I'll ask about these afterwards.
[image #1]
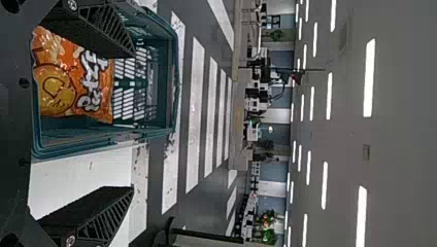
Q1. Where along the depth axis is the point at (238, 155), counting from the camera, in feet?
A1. Approx. 23.4 feet.

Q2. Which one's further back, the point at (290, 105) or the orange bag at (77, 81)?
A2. The point at (290, 105).

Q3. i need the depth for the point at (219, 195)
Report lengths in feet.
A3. Approx. 17.9 feet.

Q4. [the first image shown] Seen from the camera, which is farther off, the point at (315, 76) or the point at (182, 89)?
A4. The point at (315, 76).

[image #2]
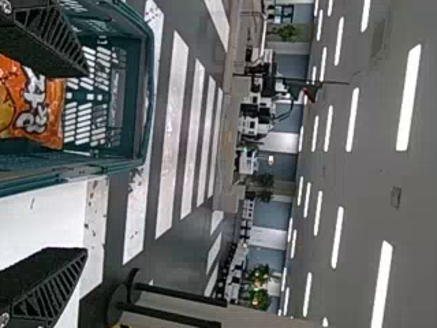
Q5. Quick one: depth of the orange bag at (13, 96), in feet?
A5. Approx. 1.0 feet.

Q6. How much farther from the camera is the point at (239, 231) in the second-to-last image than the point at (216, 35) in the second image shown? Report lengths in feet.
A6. 12.2 feet.

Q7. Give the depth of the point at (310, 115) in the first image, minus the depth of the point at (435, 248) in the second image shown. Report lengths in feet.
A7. 18.3 feet.

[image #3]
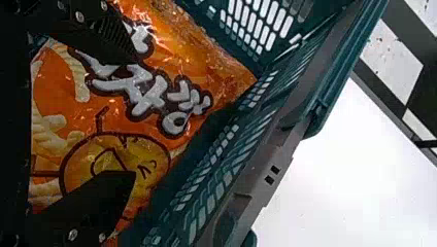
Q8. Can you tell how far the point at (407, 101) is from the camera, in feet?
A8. Approx. 5.1 feet.

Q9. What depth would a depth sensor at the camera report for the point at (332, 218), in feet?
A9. Approx. 0.9 feet.

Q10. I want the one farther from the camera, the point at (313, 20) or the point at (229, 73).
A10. The point at (229, 73).

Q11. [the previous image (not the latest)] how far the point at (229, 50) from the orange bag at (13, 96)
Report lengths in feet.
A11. Approx. 21.3 feet.

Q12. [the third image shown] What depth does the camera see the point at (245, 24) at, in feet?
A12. Approx. 0.8 feet.

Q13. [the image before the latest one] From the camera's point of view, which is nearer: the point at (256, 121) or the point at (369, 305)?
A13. The point at (369, 305).

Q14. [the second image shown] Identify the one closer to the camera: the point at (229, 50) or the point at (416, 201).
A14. The point at (416, 201).

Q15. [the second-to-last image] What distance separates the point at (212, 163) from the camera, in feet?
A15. Approx. 19.6 feet.

